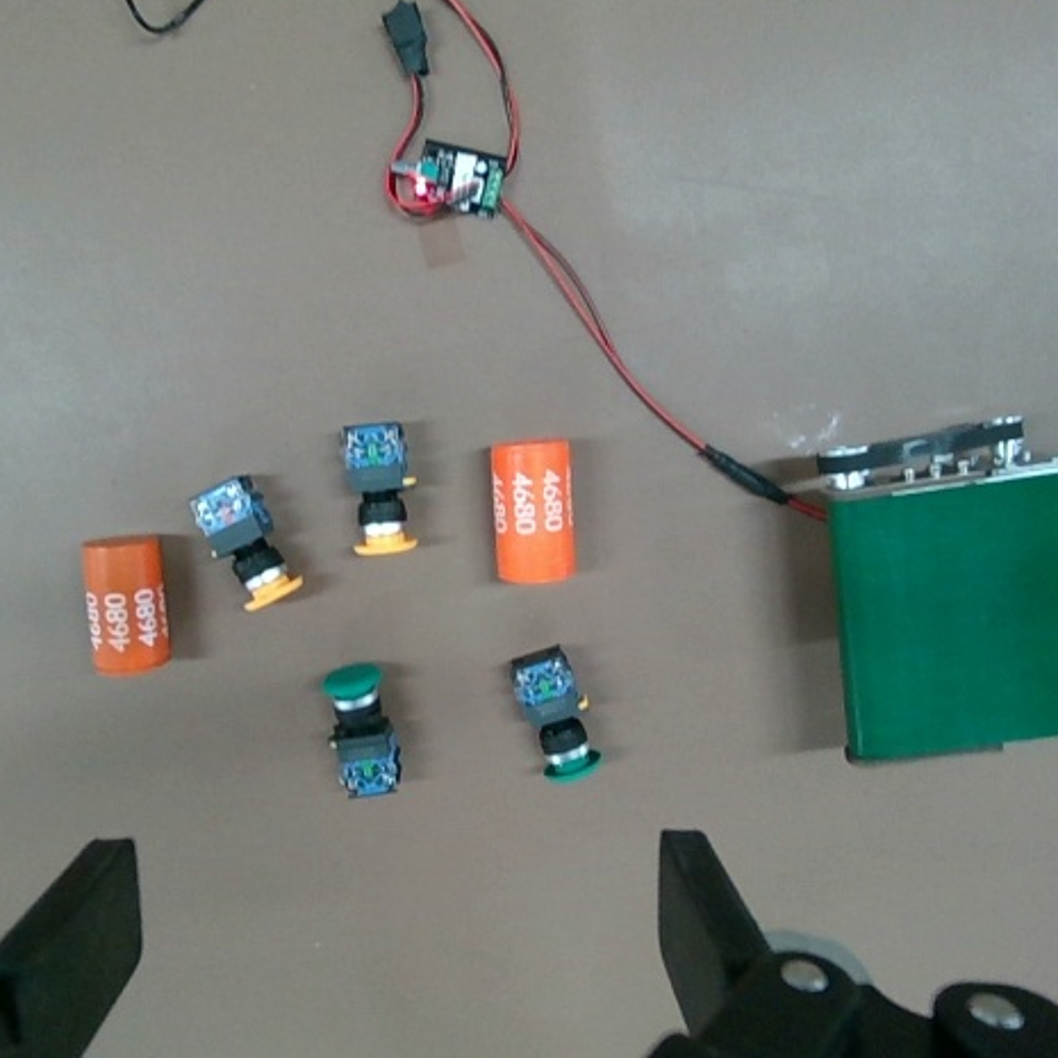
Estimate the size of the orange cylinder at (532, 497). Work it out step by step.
True size ~ 8.0 cm
Edges: (529, 443), (537, 581)
Apparent size = sqrt((537 - 529)**2 + (581 - 443)**2) = 138 px
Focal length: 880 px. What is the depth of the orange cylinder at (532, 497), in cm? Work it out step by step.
Distance from the camera = focal length * true size / apparent size = 880 * 8.0 / 138 = 51.0 cm
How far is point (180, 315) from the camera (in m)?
0.536
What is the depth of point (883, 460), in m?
0.470
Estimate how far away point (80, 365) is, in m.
0.543
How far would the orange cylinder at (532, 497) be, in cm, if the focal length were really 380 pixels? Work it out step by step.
Distance from the camera = focal length * true size / apparent size = 380 * 8.0 / 138 = 22.0 cm
